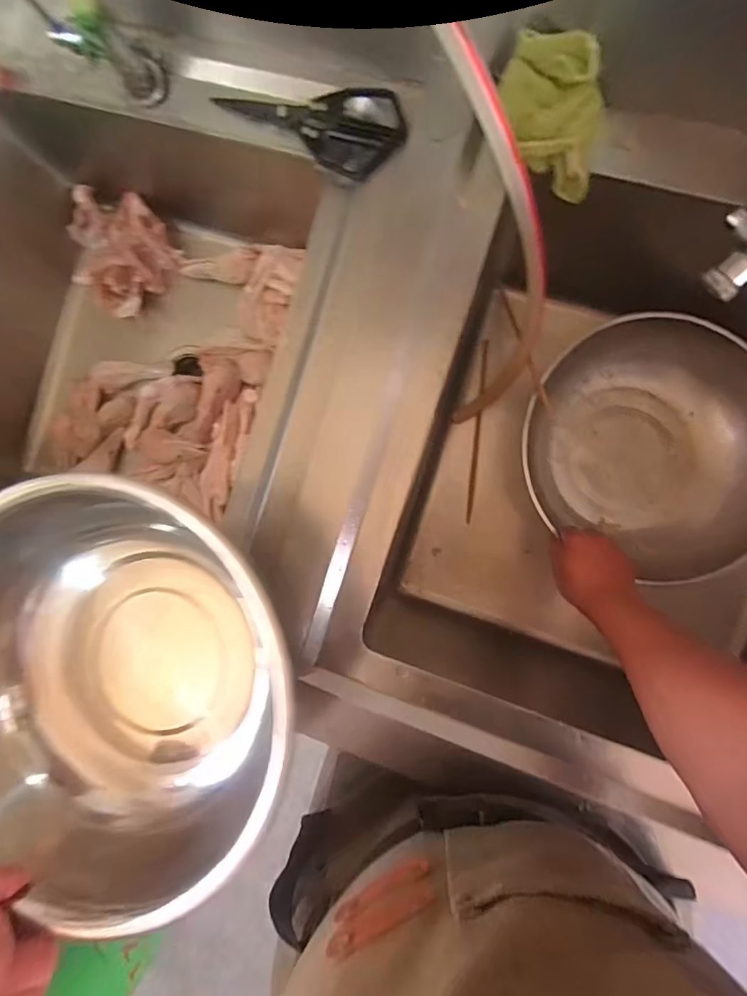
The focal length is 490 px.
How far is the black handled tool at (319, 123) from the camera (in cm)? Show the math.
Edges: (215, 105), (394, 92)
Actual span across the line of sight: about 18.9 cm
Span in the image = sqrt((394 - 215)^2 + (105 - 92)^2) = 179 px
Distance = focal length * actual span / span in the image = 490 * 18.9 / 179 = 51.7 cm
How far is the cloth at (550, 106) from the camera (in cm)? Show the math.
Edges: (572, 29), (572, 204)
Actual span across the line of sight: about 15.5 cm
Span in the image = 204 - 29 = 175 px
Distance = focal length * actual span / span in the image = 490 * 15.5 / 175 = 43.4 cm
